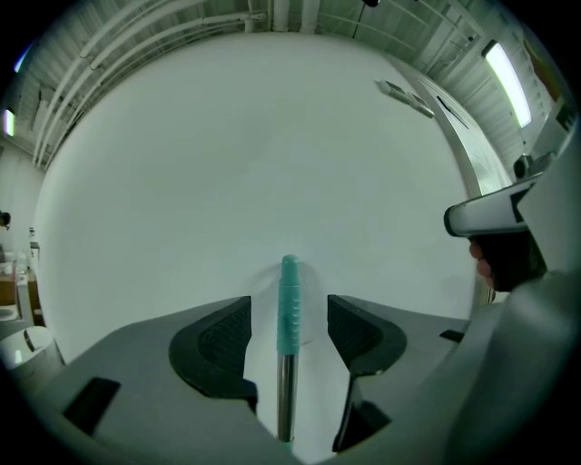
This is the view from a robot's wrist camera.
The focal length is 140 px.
Could you estimate how far pixel <337, 260> is from the camera?
A: 15.6 centimeters
B: 11.0 centimeters
A
How far does pixel <224, 262> lie from the point of view of this shot?
A: 15.5 centimeters
B: 29.8 centimeters
A
If I'm looking through this camera, how far away is pixel <297, 232>?
A: 1.8 centimeters
B: 16.3 centimeters
C: 7.8 centimeters
D: 3.8 centimeters
B
How much is the distance from pixel <294, 200> to pixel <310, 189>? Report lengths in centimeters.
2.7 centimeters.
